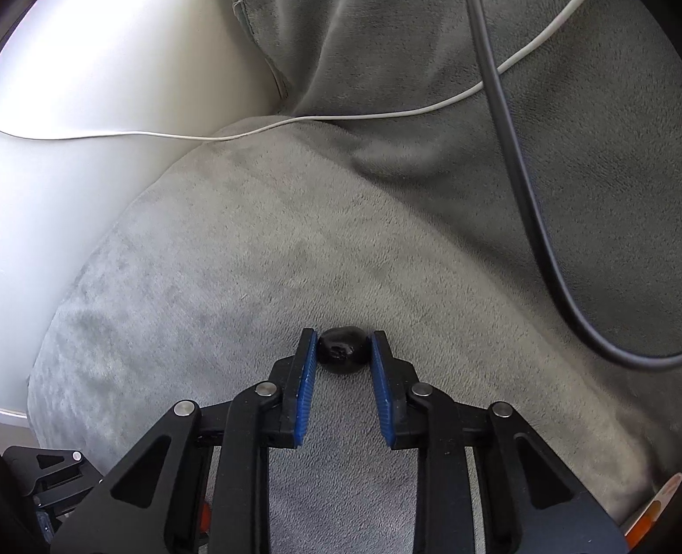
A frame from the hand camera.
Q: distance between the spot at (133, 254) and the spot at (326, 299) (inches)?
=> About 5.2 in apart.
Q: distance between the spot at (226, 317) and the spot at (163, 237) (inches)?
=> About 2.9 in apart.
Q: distance between the spot at (494, 351) and the spot at (290, 283) (inches)?
=> About 3.8 in apart.
What's the distance from my viewpoint to the spot at (163, 237) (inches)?
=> Approximately 5.4 in.
